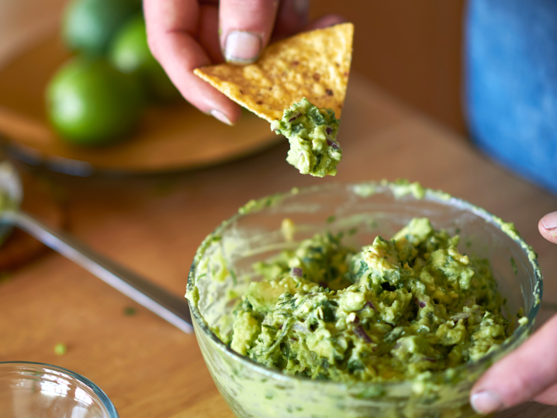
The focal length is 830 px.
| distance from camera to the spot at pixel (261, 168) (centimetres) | 50 |
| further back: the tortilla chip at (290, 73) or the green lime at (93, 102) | green lime |
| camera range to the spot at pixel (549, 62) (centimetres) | 49 |
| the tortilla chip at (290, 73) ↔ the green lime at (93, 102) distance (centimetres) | 15 |
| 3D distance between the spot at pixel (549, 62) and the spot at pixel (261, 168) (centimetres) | 18 |
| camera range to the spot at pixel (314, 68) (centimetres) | 39 |
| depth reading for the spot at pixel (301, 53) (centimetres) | 39 |
